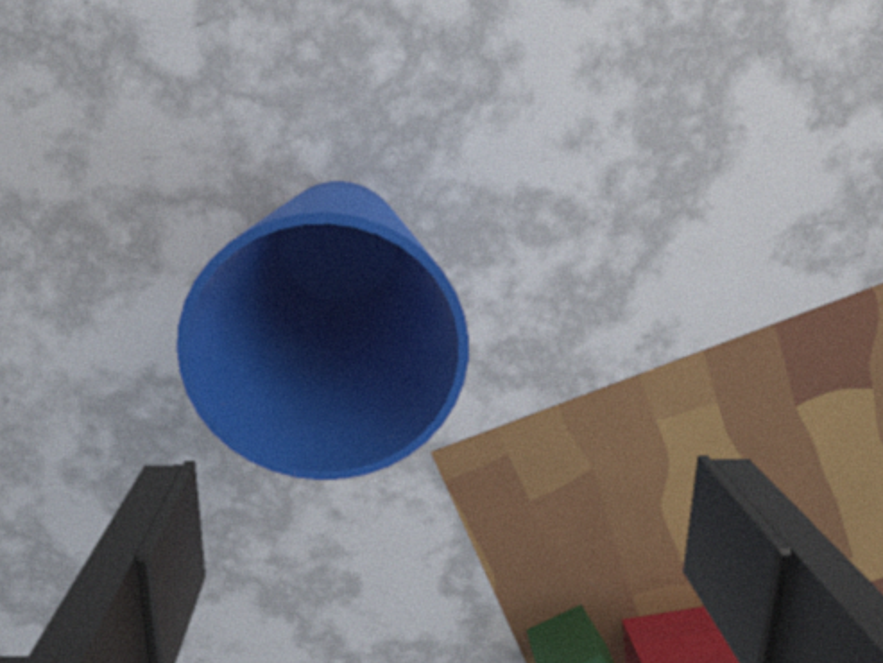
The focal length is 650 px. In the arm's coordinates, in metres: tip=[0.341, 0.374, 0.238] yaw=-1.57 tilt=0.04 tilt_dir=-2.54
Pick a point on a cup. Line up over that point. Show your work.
Cup: at (323, 339)
Spot straight below the gripper: (393, 227)
Error right in the image ≈ -0.030 m
Error up in the image ≈ -0.038 m
Image right, in the arm's axes = (cos(yaw), sin(yaw)) = (cos(-1.57), sin(-1.57)) = (0.001, -1.000)
Image up, in the arm's axes = (-sin(yaw), cos(yaw)) = (1.000, 0.001)
Move = error right × image right + error up × image up = -0.030 × (0.001, -1.000) + (-0.038) × (1.000, 0.001) = (-0.038, 0.030) m
Goal = tip + move = (0.341, 0.374) + (-0.038, 0.030) = (0.303, 0.404) m
Length of the move = √((-0.038)² + 0.030²) = 0.048 m
Lined up already (within 0.02 m)? 0.048 ≥ 0.02, so no
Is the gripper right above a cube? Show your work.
Cube: at (572, 649)
Spot straight below the gripper: (393, 227)
Error right in the image ≈ 0.090 m
Error up in the image ≈ -0.218 m
Image right, in the arm's axes = (cos(yaw), sin(yaw)) = (cos(-1.57), sin(-1.57)) = (0.001, -1.000)
Image up, in the arm's axes = (-sin(yaw), cos(yaw)) = (1.000, 0.001)
Move = error right × image right + error up × image up = 0.090 × (0.001, -1.000) + (-0.218) × (1.000, 0.001) = (-0.218, -0.090) m
Goal = tip + move = (0.341, 0.374) + (-0.218, -0.090) = (0.123, 0.284) m
Length of the move = √((-0.218)² + (-0.090)²) = 0.236 m
Lined up (within 0.02 m)? 0.236 ≥ 0.02, so no
